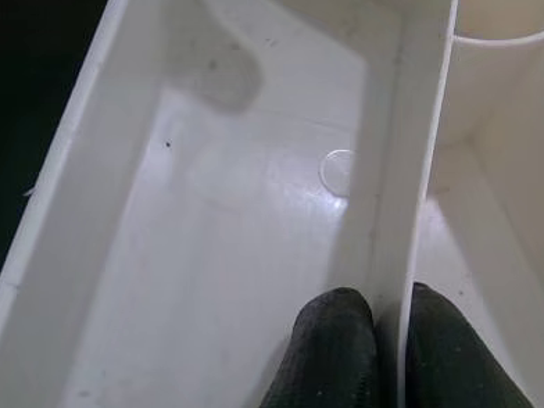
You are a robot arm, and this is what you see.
Q1. How far does the camera sit from the surface at [131, 242]? No need to be exact. Tell me briefly.
A1. 12 centimeters or so.

Q2. Estimate the distance between the camera and the surface at [176, 25]. No need to be exact. Answer in a sentence.
A2. Its depth is about 15 centimeters.

Q3. Is the camera more than 20 centimeters away from the surface at [147, 121]?
A3. no

Q4. What depth would a depth sensor at the camera report for the surface at [286, 122]? No need to be exact. Answer in a sentence.
A4. I'd say 14 centimeters.

Q5. At what distance from the camera does the surface at [207, 118] appear? No need to be exact. Tell me briefly.
A5. 14 centimeters or so.

Q6. is the camera less than 22 centimeters away from the surface at [118, 213]
A6. yes

Q7. What distance separates the surface at [175, 47] from the camera? No need to be exact. Tell me briefly.
A7. 14 centimeters from the camera.

